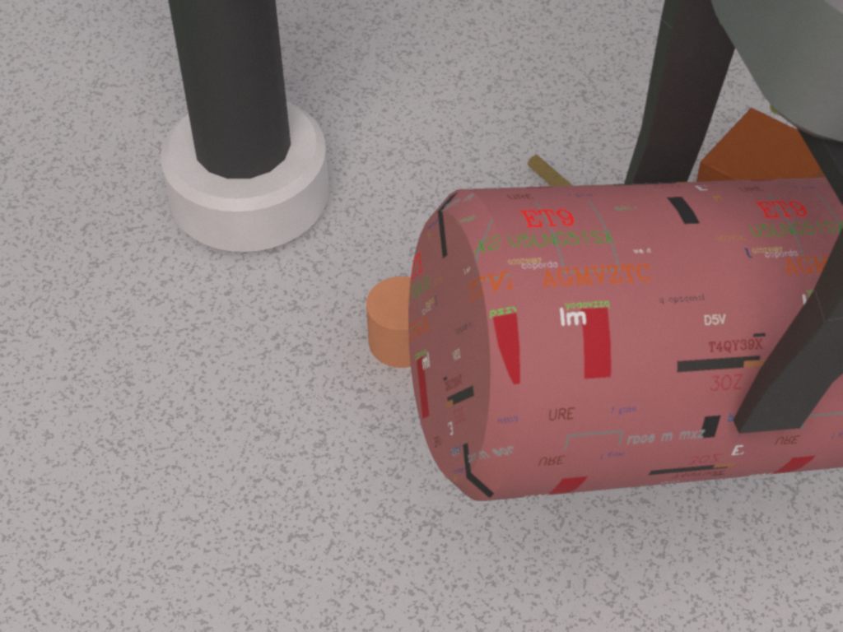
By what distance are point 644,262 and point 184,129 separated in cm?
34.1

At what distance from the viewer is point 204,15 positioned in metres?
0.589

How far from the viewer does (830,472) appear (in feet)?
1.980

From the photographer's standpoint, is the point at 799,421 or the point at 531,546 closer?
the point at 799,421

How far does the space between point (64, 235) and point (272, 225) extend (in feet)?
0.333

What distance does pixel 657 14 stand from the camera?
0.783 m

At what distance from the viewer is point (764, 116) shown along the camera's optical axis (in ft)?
2.239

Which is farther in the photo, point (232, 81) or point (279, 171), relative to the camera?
point (279, 171)

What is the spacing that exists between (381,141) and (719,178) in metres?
0.166

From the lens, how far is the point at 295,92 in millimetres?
748

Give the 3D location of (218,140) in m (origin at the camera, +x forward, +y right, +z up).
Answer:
(0.644, -0.088, 0.076)

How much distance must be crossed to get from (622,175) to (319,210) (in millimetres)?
147

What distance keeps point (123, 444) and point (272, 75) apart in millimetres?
167

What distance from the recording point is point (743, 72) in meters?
0.755

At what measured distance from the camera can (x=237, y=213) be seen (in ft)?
2.151

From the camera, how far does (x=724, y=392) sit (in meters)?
0.398

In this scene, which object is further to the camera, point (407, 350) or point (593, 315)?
point (407, 350)

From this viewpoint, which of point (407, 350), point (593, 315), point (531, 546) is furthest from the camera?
point (407, 350)

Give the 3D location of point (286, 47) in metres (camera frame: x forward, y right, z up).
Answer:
(0.769, -0.070, 0.140)

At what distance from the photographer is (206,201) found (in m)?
0.656

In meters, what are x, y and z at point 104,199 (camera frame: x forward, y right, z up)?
(0.702, -0.150, 0.055)

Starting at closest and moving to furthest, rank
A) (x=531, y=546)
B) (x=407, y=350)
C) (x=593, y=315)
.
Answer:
(x=593, y=315), (x=531, y=546), (x=407, y=350)

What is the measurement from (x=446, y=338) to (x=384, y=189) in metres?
0.295
